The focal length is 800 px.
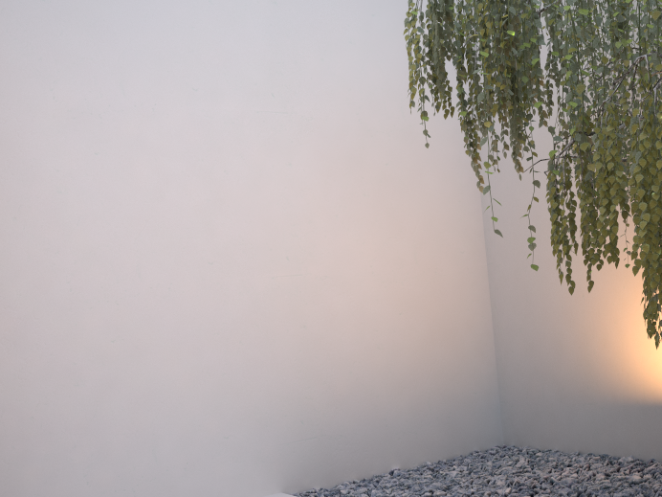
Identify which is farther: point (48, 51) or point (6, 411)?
point (48, 51)

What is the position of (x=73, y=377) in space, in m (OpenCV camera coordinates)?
(-1.13, 0.59, 3.91)

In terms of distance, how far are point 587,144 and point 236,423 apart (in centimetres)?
254

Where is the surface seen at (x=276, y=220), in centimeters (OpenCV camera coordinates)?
(-27, -14, 444)

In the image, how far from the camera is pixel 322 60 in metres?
4.70

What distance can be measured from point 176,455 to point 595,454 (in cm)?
217

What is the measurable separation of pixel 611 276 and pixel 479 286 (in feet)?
3.52

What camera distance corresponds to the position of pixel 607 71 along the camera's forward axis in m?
2.19

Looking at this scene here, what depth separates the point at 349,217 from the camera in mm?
4633

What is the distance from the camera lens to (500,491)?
3558mm

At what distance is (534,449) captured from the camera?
178 inches

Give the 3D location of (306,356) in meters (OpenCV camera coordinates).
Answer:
(-0.11, 0.58, 4.40)

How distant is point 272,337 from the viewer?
434 centimetres

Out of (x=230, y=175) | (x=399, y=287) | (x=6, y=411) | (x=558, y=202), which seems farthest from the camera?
(x=399, y=287)

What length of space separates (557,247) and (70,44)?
2.72 m

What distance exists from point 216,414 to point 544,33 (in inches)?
106

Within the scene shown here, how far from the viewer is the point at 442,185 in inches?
195

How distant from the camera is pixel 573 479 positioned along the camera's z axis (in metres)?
3.58

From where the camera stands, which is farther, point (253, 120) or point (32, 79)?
point (253, 120)

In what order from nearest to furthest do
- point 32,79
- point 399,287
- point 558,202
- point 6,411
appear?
point 558,202
point 6,411
point 32,79
point 399,287

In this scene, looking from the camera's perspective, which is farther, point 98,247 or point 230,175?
point 230,175

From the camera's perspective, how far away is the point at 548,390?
14.8ft

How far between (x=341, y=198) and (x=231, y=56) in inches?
36.3
